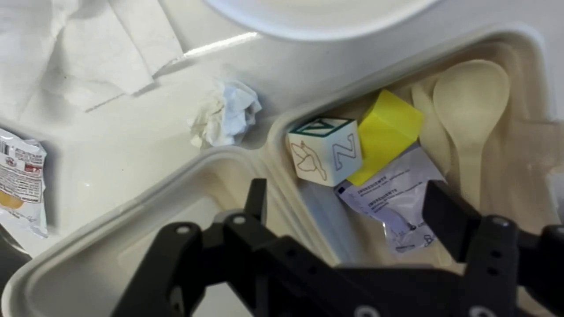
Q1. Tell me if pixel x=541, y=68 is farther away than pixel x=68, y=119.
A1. No.

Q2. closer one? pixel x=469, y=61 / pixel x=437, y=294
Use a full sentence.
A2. Between pixel x=469, y=61 and pixel x=437, y=294, the one closer to the camera is pixel x=437, y=294.

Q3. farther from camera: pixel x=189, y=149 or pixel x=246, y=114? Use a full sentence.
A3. From the camera's viewpoint, the farther of pixel x=189, y=149 and pixel x=246, y=114 is pixel x=189, y=149.

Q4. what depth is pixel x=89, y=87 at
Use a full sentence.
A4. The range from the camera to pixel x=89, y=87 is 22.2 cm.

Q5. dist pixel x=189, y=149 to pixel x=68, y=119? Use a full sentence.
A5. As the crow flies, pixel x=189, y=149 to pixel x=68, y=119 is 9.4 cm.

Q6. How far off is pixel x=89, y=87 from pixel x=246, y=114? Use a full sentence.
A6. The real-world distance between pixel x=246, y=114 and pixel x=89, y=87 is approximately 11.4 cm.

